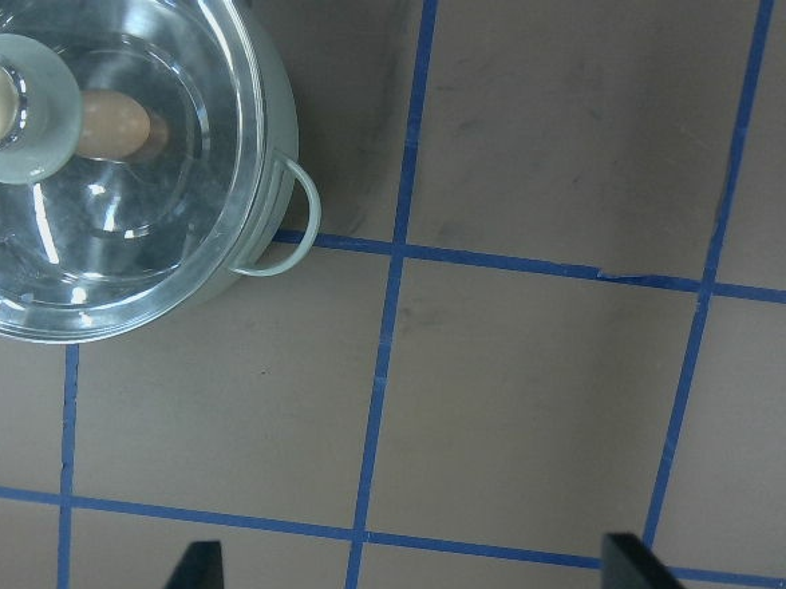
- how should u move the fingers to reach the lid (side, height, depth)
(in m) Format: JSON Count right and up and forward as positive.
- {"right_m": -0.169, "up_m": 0.144, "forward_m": 0.221}
